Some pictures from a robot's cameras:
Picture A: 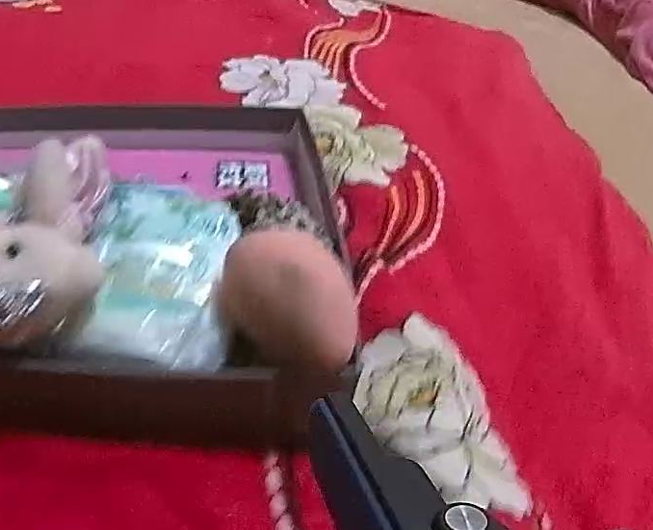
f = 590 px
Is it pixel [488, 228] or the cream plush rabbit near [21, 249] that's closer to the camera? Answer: cream plush rabbit near [21, 249]
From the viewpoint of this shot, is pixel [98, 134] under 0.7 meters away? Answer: Yes
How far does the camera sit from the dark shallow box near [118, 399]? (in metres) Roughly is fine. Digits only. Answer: 0.18
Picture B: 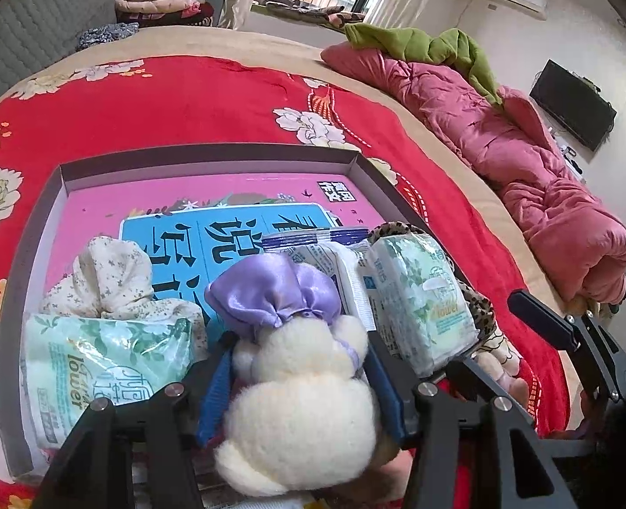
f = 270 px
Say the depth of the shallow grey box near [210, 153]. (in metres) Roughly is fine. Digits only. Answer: 0.21
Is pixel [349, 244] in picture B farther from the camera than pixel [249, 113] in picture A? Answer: No
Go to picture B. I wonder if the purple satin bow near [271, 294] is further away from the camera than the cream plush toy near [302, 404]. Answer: Yes
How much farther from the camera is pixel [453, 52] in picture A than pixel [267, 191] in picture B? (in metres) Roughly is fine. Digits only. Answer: 0.34
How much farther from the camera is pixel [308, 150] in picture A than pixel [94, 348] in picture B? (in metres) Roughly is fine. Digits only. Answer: 0.28
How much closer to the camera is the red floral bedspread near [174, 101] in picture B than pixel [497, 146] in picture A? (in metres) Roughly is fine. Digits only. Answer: 0.14
